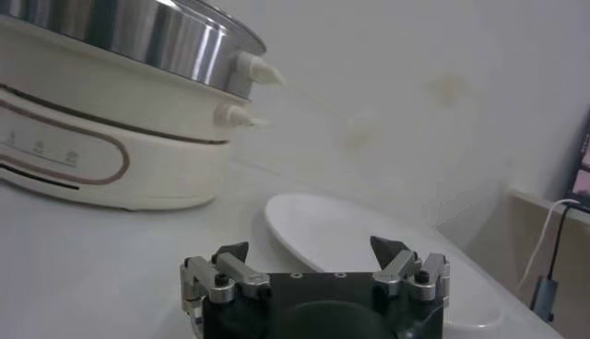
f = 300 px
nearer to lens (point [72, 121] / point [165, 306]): point [165, 306]
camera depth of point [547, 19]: 69.1 cm
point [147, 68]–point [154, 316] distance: 20.5 cm
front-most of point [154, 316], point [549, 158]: point [154, 316]
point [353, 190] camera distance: 75.1 cm
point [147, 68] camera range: 26.9 cm
